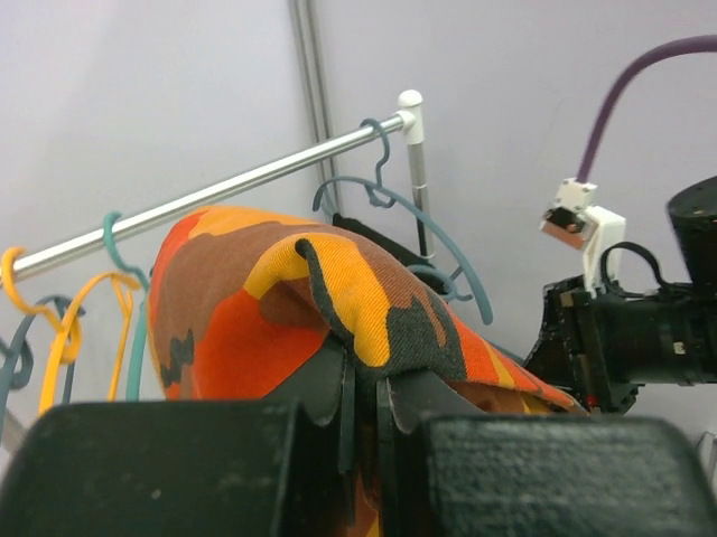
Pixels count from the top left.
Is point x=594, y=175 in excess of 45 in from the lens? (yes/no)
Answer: No.
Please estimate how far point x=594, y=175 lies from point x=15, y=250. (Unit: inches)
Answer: ~25.2 in.
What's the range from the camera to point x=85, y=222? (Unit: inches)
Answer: ~23.2 in.
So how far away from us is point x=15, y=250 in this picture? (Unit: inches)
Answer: ~13.9 in.
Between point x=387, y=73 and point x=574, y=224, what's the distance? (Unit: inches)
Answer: ~19.8 in.
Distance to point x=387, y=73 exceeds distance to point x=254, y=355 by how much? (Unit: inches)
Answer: ~22.2 in.
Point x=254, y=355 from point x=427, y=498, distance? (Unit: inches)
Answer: ~4.6 in.
